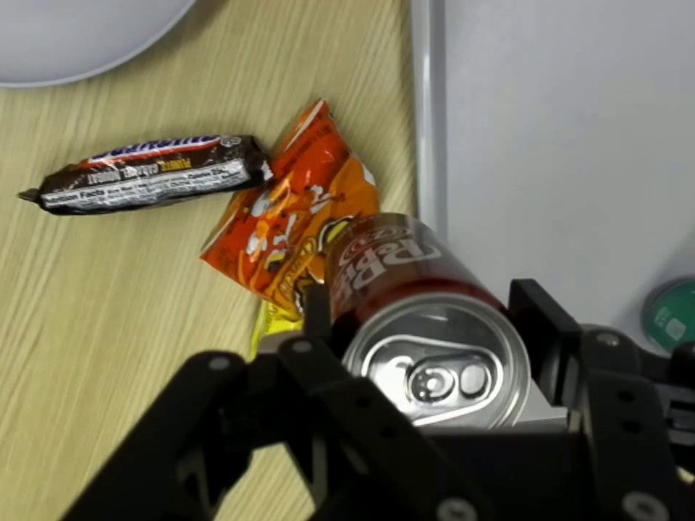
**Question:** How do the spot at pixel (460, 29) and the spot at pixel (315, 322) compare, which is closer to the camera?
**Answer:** The spot at pixel (315, 322).

